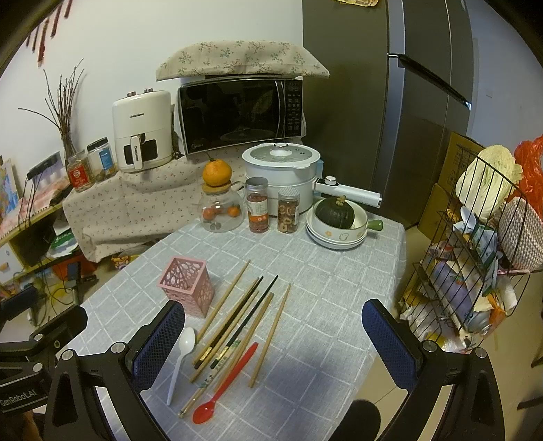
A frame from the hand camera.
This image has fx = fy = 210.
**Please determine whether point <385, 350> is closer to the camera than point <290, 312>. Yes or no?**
Yes.

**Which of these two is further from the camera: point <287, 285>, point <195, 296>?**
Point <287, 285>.

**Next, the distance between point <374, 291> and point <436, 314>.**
About 21 centimetres.

